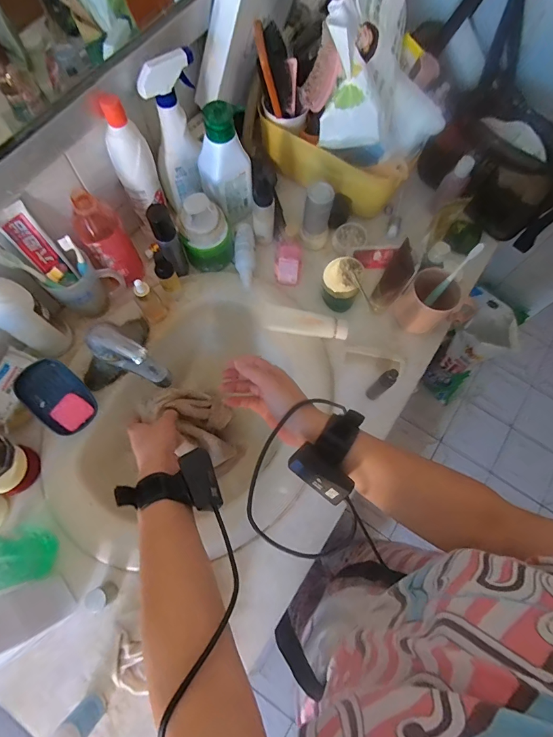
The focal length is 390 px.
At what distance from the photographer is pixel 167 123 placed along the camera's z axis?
572 millimetres

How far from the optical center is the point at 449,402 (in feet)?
4.376

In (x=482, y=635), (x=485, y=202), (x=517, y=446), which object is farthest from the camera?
(x=517, y=446)

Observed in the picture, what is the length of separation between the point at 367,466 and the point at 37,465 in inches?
19.36

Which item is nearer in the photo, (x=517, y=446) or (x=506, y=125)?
(x=506, y=125)

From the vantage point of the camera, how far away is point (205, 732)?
255mm

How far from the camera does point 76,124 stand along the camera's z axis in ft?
1.608

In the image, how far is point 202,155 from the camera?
0.618 metres

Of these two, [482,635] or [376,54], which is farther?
[376,54]

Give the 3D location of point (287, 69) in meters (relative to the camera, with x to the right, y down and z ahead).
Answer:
(0.016, -0.445, 0.579)

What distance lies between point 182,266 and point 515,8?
68.7cm

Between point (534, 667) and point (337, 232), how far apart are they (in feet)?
2.107

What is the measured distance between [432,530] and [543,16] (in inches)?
31.42

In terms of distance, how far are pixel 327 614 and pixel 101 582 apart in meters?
0.321

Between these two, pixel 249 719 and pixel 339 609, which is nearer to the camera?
pixel 249 719

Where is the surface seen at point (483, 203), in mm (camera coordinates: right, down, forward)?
(373, -299, 702)

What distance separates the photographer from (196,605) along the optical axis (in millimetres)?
332

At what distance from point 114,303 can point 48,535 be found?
36.9 centimetres

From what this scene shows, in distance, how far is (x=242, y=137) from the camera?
0.718 meters

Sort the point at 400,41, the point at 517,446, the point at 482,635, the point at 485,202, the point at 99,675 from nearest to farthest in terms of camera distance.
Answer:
the point at 482,635, the point at 99,675, the point at 400,41, the point at 485,202, the point at 517,446

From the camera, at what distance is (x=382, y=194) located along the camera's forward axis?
0.655 m

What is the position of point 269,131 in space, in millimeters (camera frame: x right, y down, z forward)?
(-12, -414, 680)

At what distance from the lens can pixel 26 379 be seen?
558mm
